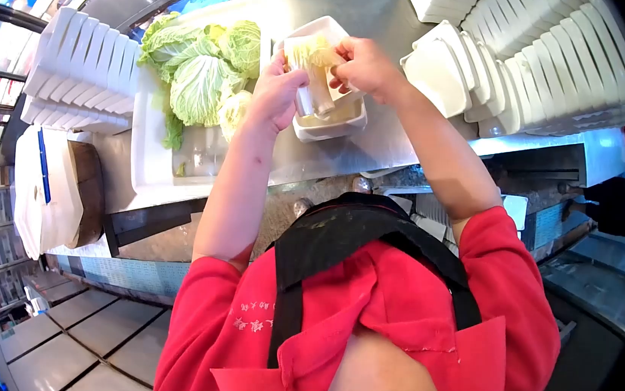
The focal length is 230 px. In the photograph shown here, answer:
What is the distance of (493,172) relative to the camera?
3.519 feet

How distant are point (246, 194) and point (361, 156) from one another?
0.280 metres

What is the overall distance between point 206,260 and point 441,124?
33.7 cm

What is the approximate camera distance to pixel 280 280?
215mm

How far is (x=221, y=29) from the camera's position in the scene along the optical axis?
410 mm

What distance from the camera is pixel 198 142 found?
0.500 meters

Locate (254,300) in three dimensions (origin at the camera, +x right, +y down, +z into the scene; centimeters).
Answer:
(-5.2, 9.7, 19.4)

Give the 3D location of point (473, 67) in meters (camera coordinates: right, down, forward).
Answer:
(0.329, -0.252, 0.331)

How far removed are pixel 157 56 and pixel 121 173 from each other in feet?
1.276

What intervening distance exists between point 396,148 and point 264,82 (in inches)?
12.83

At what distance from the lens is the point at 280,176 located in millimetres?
498

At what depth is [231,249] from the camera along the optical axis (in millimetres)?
288

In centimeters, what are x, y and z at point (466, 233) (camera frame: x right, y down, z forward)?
(19.6, 4.9, 24.6)

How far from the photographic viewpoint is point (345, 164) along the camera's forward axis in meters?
0.483

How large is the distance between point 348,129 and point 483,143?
37.5 centimetres

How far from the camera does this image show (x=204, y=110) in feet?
1.355

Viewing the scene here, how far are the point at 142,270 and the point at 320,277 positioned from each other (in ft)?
6.319

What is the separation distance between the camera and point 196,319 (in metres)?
0.183
